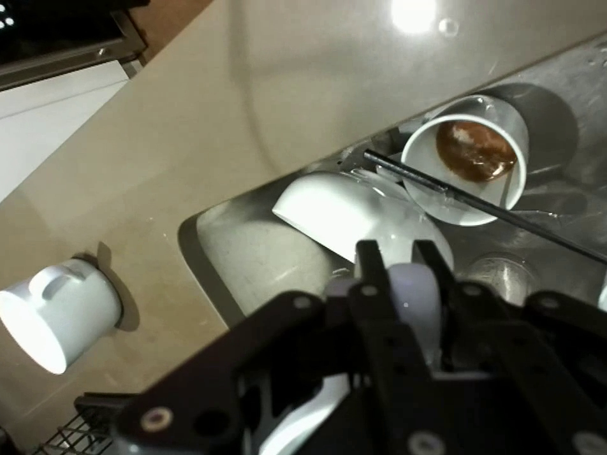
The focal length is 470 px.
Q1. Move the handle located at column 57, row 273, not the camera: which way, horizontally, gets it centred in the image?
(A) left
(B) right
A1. (B) right

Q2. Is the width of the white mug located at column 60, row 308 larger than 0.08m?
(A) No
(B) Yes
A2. (B) Yes

